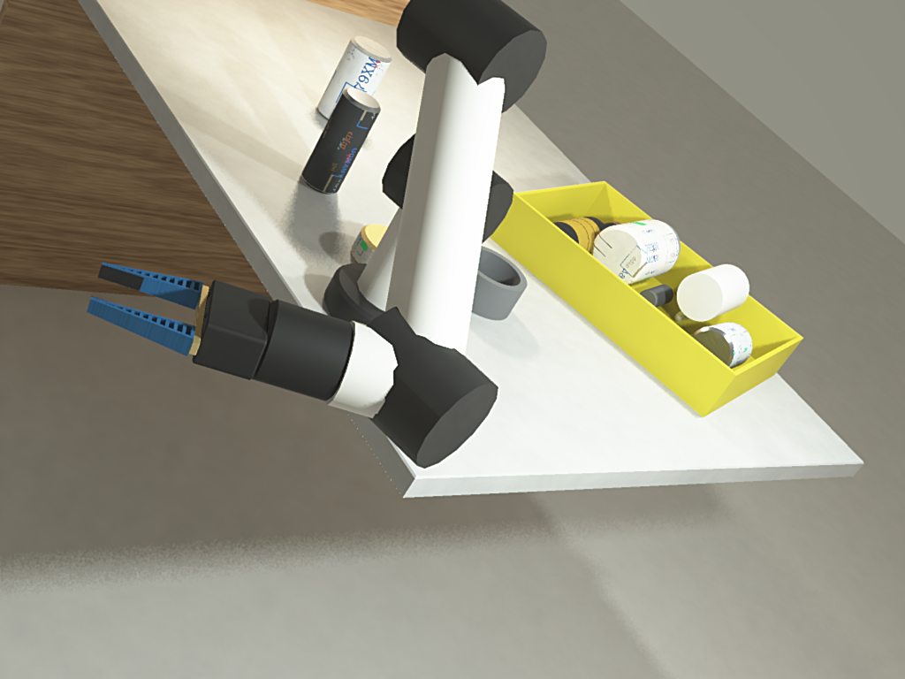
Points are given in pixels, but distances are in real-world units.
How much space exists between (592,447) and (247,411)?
1086 mm

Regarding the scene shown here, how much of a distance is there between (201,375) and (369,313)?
1114 millimetres

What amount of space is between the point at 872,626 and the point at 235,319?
2.335m

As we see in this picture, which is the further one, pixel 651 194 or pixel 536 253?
pixel 651 194

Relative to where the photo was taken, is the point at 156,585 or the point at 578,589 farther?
the point at 578,589

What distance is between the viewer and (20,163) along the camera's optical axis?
2.145 meters

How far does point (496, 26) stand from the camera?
1.109 metres

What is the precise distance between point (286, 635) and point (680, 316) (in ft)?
2.579

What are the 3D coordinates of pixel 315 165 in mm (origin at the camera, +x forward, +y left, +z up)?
(1592, 177, 223)

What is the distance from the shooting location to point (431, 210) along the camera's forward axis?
3.532ft

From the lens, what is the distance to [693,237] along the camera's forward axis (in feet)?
15.061

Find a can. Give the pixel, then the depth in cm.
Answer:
[340, 141], 156.8 cm

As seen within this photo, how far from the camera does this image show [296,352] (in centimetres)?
100.4

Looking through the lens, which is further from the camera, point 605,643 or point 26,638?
point 605,643

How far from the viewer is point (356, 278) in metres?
1.392

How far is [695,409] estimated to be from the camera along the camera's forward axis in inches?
64.79

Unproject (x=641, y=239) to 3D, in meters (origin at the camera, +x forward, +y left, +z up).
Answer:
(1.779, -0.271, 0.144)

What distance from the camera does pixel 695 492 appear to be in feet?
9.839
